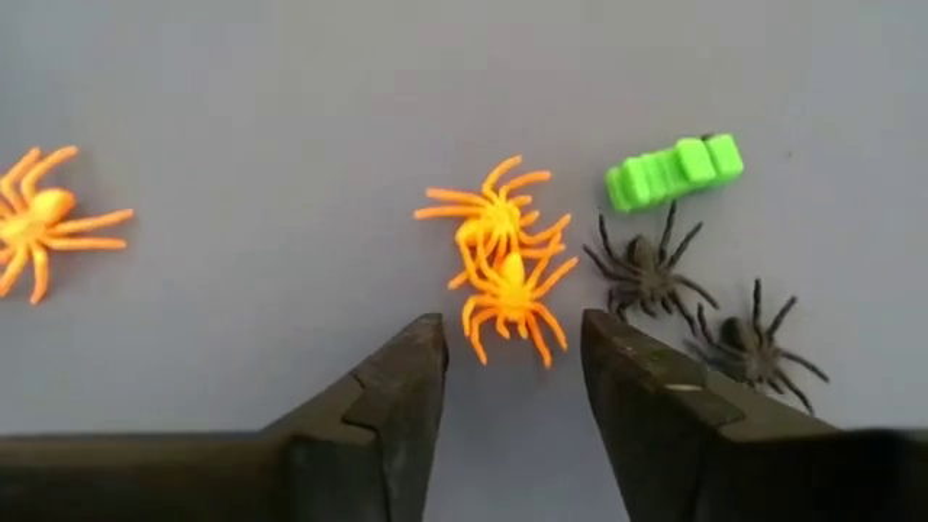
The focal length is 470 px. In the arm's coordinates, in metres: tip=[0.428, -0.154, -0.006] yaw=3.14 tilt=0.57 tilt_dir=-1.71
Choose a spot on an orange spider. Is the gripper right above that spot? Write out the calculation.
Orange spider: at (34, 231)
Spot straight below the gripper: (508, 340)
Error right in the picture ~ -0.102 m
Error up in the picture ~ 0.022 m
Picture right, in the arm's axes = (cos(yaw), sin(yaw)) = (cos(3.14), sin(3.14)) = (-1.000, 0.002)
Picture up, in the arm's axes = (-sin(yaw), cos(yaw)) = (-0.002, -1.000)
Move = error right * picture right + error up * picture up = -0.102 * (-1.000, 0.002) + 0.022 * (-0.002, -1.000) = (0.102, -0.022) m
Target = tip + move = (0.428, -0.154) + (0.102, -0.022) = (0.530, -0.176) m
Distance to move = sqrt(0.102**2 + (-0.022)**2) = 0.104 m
Lined up (within 0.02 m)? 0.104 >= 0.02, so no
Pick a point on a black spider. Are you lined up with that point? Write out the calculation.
Black spider: at (643, 274)
Spot straight below the gripper: (508, 340)
Error right in the picture ~ 0.032 m
Error up in the picture ~ 0.015 m
Picture right, in the arm's axes = (cos(yaw), sin(yaw)) = (cos(3.14), sin(3.14)) = (-1.000, 0.002)
Picture up, in the arm's axes = (-sin(yaw), cos(yaw)) = (-0.002, -1.000)
Move = error right * picture right + error up * picture up = 0.032 * (-1.000, 0.002) + 0.015 * (-0.002, -1.000) = (-0.032, -0.015) m
Target = tip + move = (0.428, -0.154) + (-0.032, -0.015) = (0.396, -0.169) m
Distance to move = sqrt((-0.032)**2 + (-0.015)**2) = 0.035 m
Lined up (within 0.02 m)? 0.035 >= 0.02, so no
